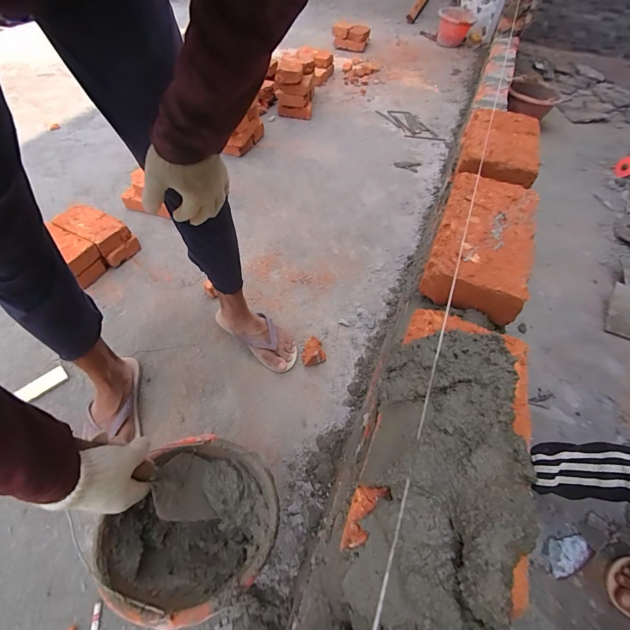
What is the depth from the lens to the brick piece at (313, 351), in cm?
82.6
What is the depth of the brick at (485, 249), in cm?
39.8
